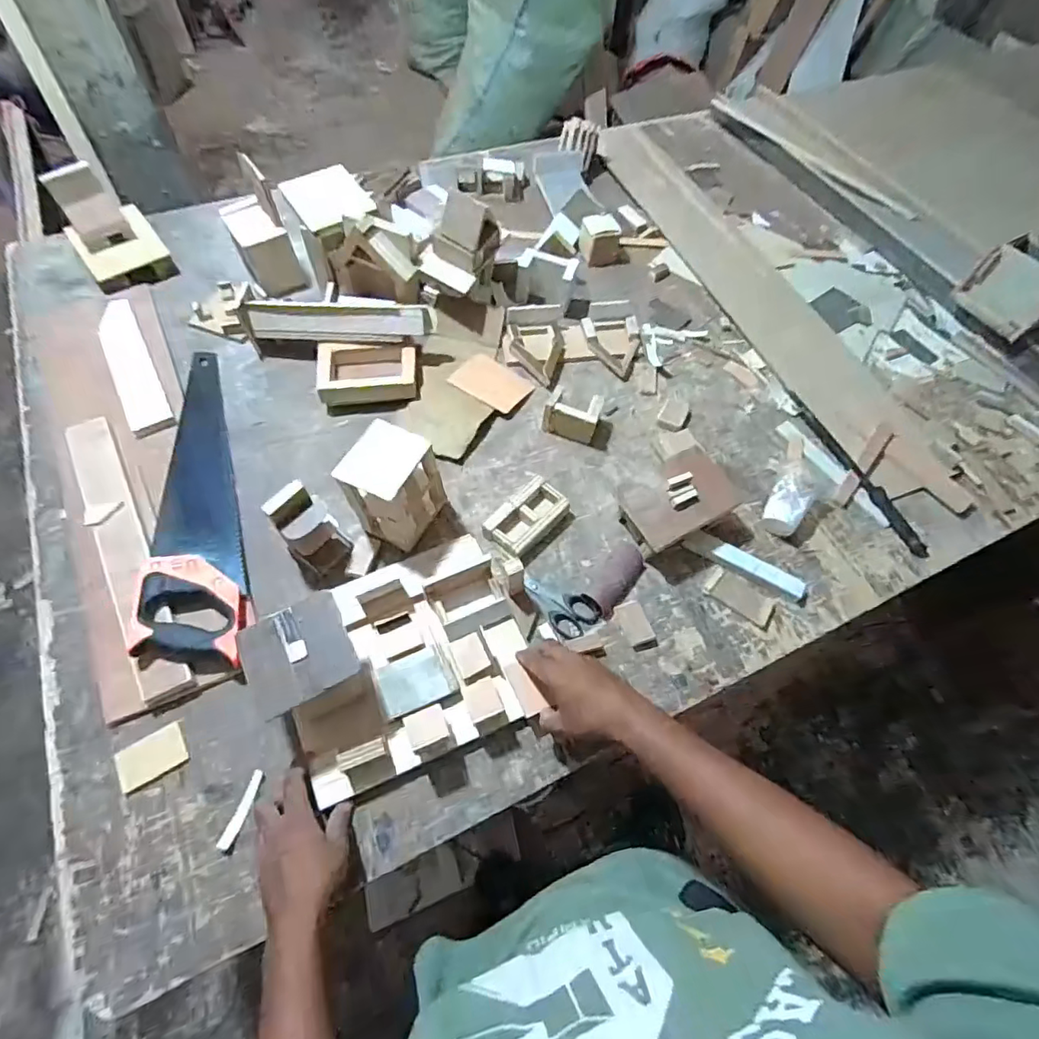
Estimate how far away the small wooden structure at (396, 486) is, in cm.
71.0
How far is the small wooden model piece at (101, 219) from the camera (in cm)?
95.2
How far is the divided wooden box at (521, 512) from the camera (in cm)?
76.7
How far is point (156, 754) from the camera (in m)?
0.600
